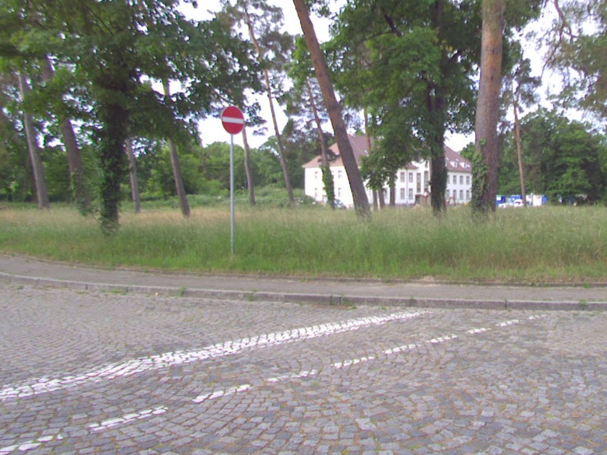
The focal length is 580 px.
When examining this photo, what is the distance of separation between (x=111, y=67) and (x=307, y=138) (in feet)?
156

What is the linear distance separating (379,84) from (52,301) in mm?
19268

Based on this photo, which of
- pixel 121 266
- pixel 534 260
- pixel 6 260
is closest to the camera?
pixel 534 260

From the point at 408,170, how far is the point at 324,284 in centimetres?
1250

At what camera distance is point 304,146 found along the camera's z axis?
219ft

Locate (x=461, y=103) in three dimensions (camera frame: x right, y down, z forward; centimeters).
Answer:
(706, -539, 2510)

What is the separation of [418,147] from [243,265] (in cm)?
1485

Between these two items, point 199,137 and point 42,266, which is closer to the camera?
point 42,266

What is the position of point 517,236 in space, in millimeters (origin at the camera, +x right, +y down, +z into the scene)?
(4155, 185, 10858)

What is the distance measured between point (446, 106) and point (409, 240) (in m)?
16.0

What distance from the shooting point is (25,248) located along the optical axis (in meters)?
17.1

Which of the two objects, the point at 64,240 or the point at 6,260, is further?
the point at 64,240

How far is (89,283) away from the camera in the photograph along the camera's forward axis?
11646 millimetres

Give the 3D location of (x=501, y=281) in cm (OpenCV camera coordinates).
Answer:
(347, 93, 983)

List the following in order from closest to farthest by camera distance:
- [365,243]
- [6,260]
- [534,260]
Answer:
[534,260]
[365,243]
[6,260]

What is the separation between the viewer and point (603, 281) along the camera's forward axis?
9.70 metres

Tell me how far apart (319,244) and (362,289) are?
1819 millimetres

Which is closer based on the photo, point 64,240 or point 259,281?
point 259,281

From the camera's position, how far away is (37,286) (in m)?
12.2

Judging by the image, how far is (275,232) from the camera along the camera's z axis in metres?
11.7

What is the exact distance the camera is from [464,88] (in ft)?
66.5

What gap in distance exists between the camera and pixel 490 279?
9.93 metres

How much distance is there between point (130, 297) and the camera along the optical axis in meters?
10.4
